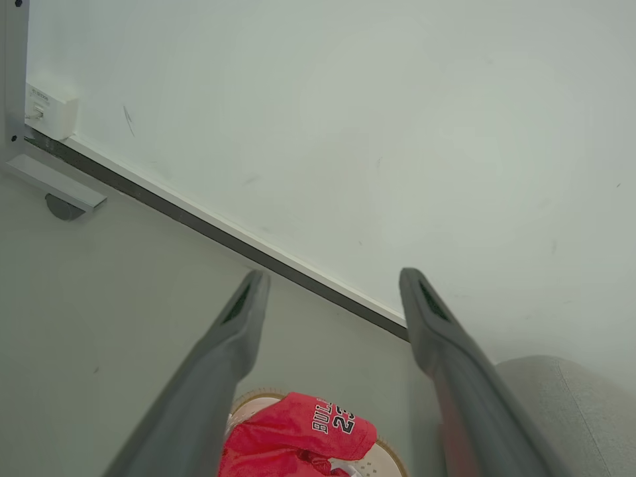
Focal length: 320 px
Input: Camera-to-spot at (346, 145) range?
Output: Somewhere near 0.632m.
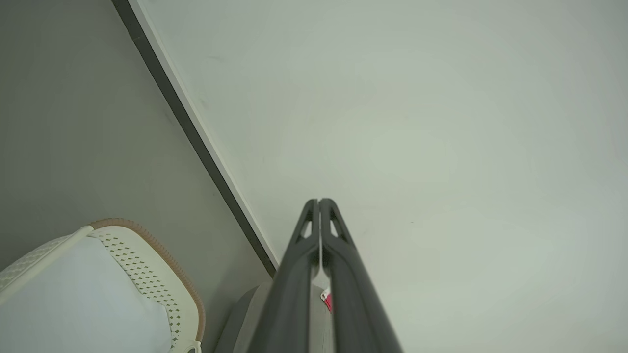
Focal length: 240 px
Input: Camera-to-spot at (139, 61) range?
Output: Somewhere near 0.582m.
